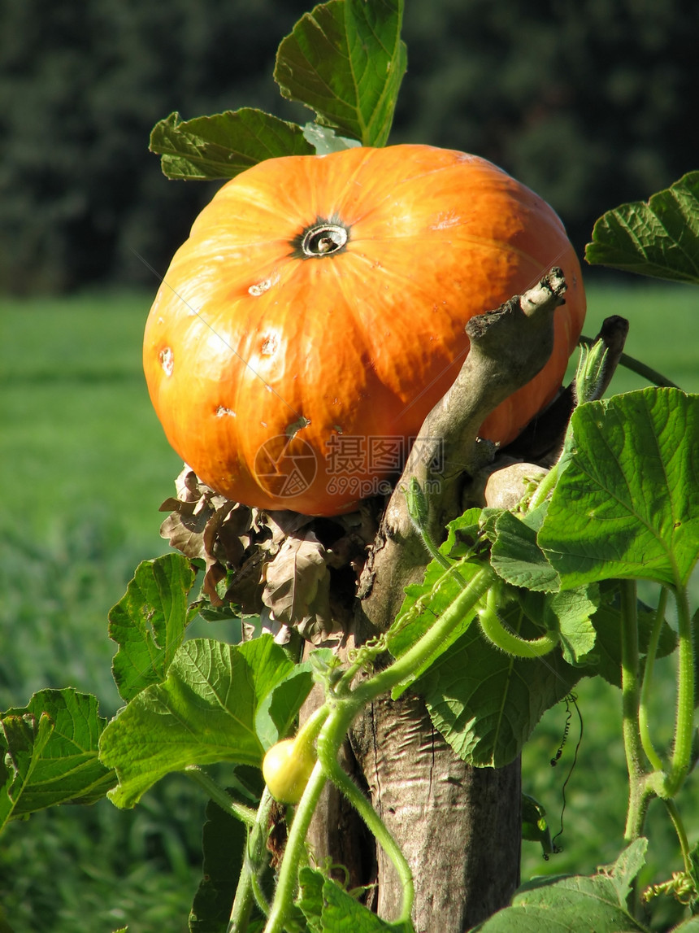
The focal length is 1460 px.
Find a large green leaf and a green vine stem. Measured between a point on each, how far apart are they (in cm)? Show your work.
Large green leaf: pixel (195, 714), depth ≈ 93.8 cm
Green vine stem: pixel (632, 711), depth ≈ 93.1 cm
Difference in the image plane ≈ 28.0 cm
Depth difference = 93.8 - 93.1 = 0.7 cm
Total distance = sqrt(difference in the image plane^2 + depth difference^2) = sqrt(28.0^2 + 0.7^2) = 28.0 cm
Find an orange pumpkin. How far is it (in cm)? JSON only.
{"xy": [341, 317], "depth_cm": 93.9}
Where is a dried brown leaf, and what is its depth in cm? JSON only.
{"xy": [294, 577], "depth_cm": 94.8}
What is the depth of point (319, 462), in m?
0.938
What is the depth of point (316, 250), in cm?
98.7
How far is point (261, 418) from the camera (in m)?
0.945
